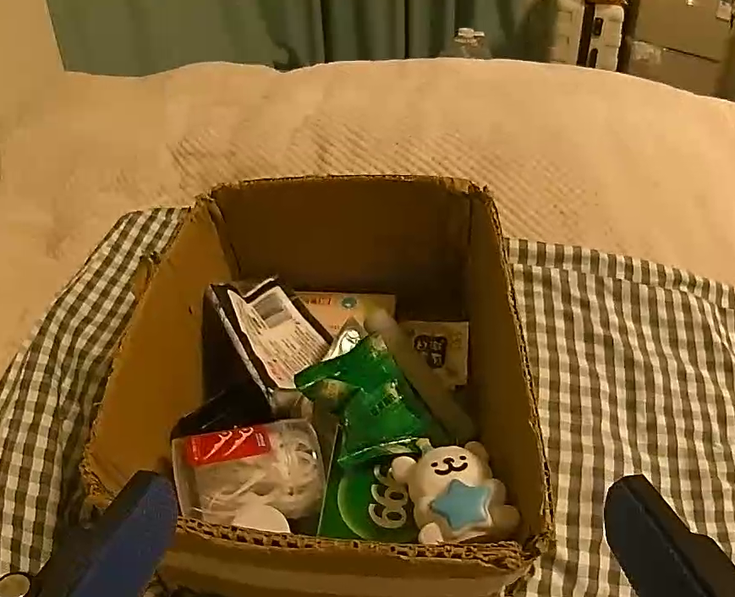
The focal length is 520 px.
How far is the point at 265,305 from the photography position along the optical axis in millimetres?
431

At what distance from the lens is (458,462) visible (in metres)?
0.256

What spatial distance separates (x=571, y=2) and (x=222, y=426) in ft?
6.245

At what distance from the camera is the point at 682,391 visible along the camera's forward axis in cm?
40.4

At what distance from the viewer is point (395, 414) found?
11.48 inches

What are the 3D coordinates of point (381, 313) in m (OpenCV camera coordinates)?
(0.011, 0.012, 0.433)

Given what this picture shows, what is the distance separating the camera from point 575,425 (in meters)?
0.392

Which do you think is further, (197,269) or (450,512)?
(197,269)

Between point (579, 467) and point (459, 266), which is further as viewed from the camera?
point (459, 266)

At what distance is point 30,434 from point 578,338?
0.488m

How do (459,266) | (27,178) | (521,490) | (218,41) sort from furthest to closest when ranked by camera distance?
(218,41) → (27,178) → (459,266) → (521,490)

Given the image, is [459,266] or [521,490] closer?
[521,490]

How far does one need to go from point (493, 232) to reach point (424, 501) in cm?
18.6

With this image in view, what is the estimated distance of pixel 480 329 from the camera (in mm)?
380

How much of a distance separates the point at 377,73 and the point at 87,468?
67.7cm

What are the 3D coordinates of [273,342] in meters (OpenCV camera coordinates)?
(-0.074, 0.034, 0.404)

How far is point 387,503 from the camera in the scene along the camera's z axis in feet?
0.893

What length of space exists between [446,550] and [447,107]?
1.842 ft

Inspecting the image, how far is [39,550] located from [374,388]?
283mm

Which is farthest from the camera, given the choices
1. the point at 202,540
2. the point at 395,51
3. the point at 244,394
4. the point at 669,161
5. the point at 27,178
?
the point at 395,51

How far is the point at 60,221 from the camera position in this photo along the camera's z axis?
613mm

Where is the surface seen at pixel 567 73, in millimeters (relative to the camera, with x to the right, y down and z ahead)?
(297, -342, 693)

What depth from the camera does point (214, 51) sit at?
1.565m
